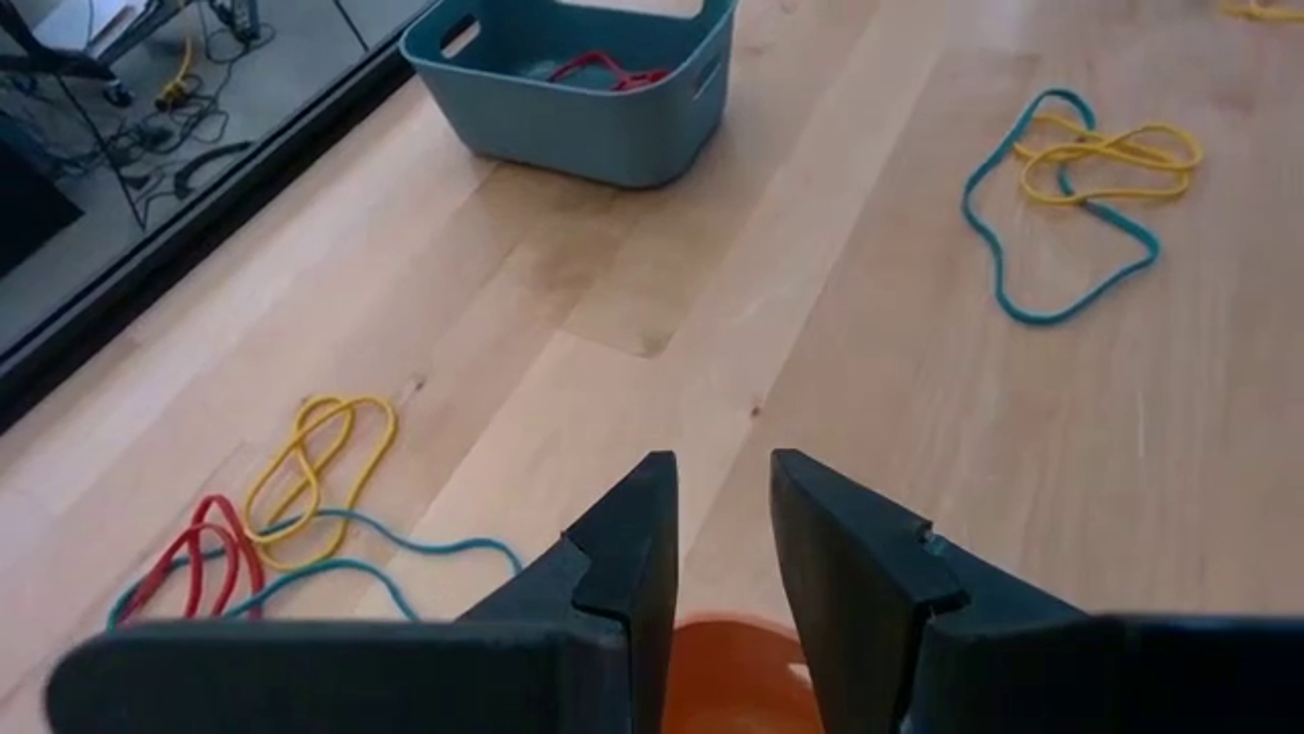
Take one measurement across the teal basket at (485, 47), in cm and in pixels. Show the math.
Actual span ≈ 14.3 cm
Edge pixels: (432, 93), (726, 93)
Span in pixels = 726 − 432 = 294 px
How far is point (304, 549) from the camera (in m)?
0.237
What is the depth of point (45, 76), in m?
2.081
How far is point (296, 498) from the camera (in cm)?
25.1
